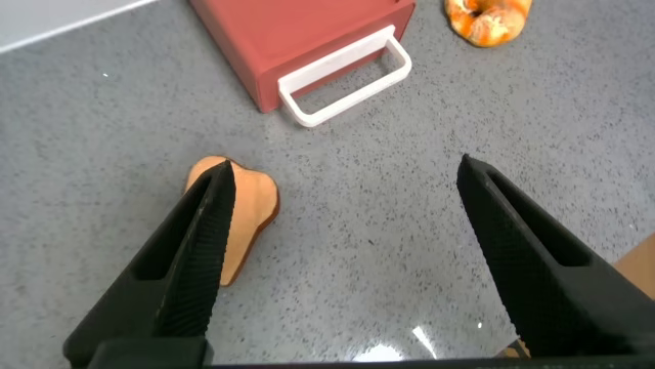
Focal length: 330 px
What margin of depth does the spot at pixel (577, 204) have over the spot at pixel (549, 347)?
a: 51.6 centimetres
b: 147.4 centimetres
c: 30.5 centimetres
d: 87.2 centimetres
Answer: c
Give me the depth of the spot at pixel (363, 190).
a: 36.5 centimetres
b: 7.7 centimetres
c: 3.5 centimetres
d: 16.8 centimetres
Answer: a
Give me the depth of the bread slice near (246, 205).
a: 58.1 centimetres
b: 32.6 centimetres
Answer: b
